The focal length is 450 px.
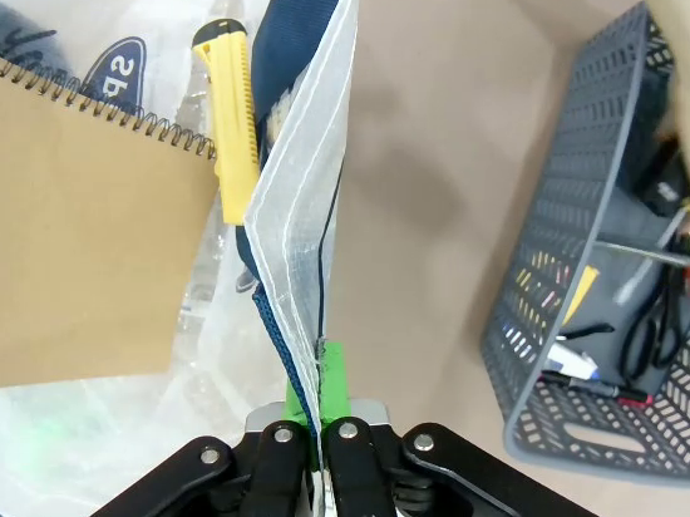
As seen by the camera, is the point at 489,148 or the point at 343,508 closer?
the point at 343,508

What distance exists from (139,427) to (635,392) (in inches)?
18.63

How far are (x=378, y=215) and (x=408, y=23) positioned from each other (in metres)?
0.156

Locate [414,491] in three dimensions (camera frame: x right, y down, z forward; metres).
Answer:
(0.017, 0.054, 0.096)

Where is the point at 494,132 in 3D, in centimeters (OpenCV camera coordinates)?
(11.8, -9.9, 33.4)

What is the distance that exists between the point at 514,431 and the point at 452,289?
130 millimetres

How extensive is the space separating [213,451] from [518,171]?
31.6 centimetres

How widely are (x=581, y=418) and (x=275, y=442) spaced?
1.006 feet

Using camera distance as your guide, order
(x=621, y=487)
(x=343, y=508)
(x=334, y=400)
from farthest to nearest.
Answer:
(x=621, y=487) → (x=334, y=400) → (x=343, y=508)

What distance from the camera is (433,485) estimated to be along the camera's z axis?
0.092 metres

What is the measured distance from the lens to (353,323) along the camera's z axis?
1.194 feet

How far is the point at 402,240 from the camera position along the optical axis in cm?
35.1

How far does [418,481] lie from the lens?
94 mm

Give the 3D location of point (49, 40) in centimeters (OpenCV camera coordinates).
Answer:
(-27.8, -20.9, 33.0)

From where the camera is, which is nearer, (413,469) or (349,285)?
(413,469)

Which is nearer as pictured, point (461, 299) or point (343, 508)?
point (343, 508)

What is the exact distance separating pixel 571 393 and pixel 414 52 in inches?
12.31

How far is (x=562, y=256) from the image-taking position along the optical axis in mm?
244

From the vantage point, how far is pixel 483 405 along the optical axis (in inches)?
14.67

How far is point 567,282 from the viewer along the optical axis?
0.224m

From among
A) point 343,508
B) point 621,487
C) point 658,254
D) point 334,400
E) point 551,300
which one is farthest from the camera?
point 621,487

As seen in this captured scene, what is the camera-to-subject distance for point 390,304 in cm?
36.0

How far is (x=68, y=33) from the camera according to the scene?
13.01 inches
